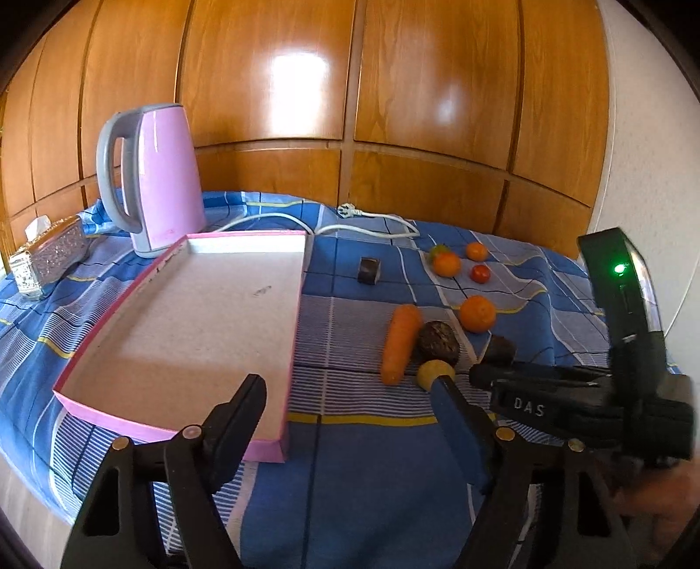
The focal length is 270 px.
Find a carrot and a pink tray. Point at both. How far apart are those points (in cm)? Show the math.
Carrot: at (407, 321), depth ~ 22.6 cm
Pink tray: at (210, 317), depth ~ 23.2 cm
Offset across the image ~ 18.2 cm
Depth offset = 23.2 - 22.6 = 0.6 cm
Distance = sqrt(offset across the image**2 + depth offset**2) = sqrt(18.2**2 + 0.6**2) = 18.2 cm
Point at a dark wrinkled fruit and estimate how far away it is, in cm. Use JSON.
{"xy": [436, 342], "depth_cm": 20.2}
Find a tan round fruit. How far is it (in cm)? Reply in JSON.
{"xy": [431, 370], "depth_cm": 18.5}
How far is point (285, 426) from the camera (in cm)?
12.8
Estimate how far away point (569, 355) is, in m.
0.229
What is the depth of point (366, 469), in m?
0.133
